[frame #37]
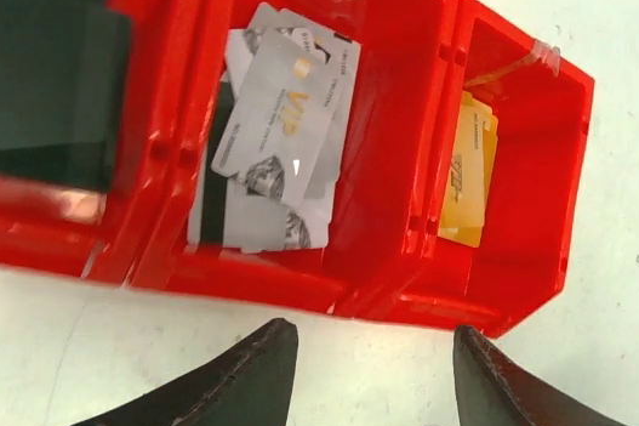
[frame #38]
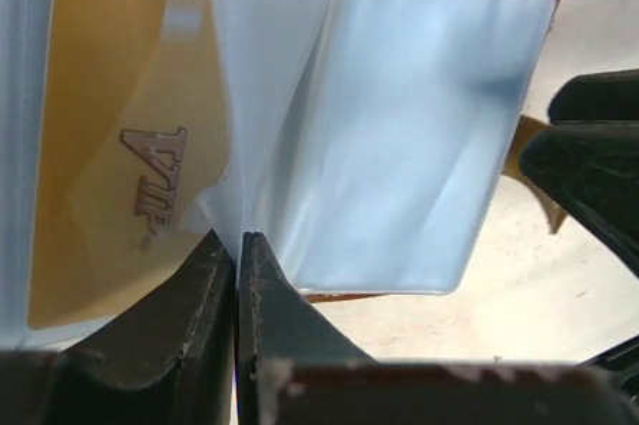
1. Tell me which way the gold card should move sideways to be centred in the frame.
right
